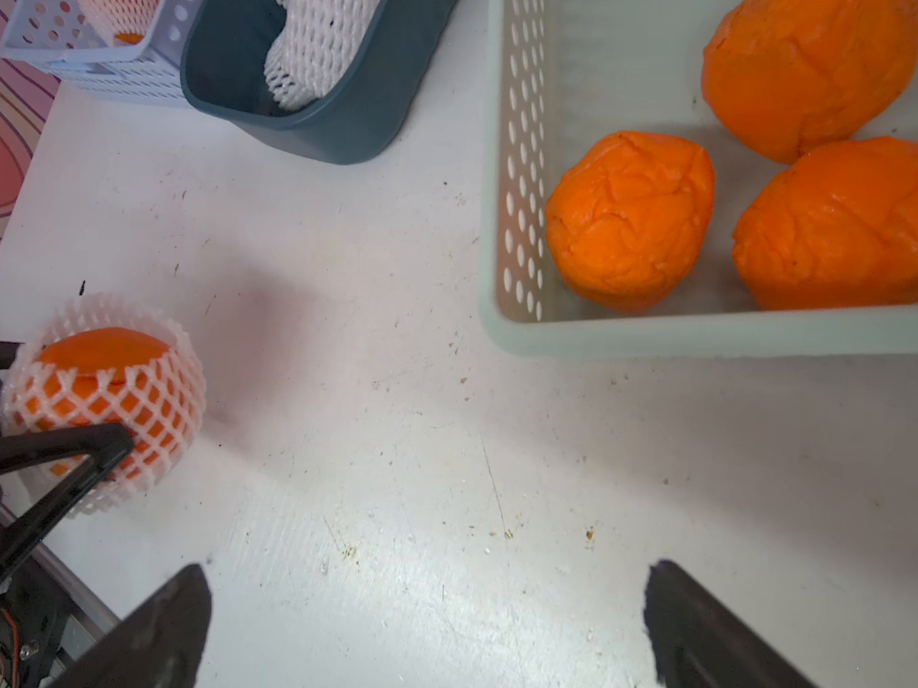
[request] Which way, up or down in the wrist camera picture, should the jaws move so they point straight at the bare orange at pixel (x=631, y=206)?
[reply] up
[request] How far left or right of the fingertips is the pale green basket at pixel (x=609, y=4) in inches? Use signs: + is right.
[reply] +3.9
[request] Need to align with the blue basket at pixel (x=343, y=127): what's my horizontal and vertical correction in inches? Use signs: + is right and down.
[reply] -2.1, -2.7
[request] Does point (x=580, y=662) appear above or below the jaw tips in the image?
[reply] below
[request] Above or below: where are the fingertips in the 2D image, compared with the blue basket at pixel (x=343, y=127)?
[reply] below
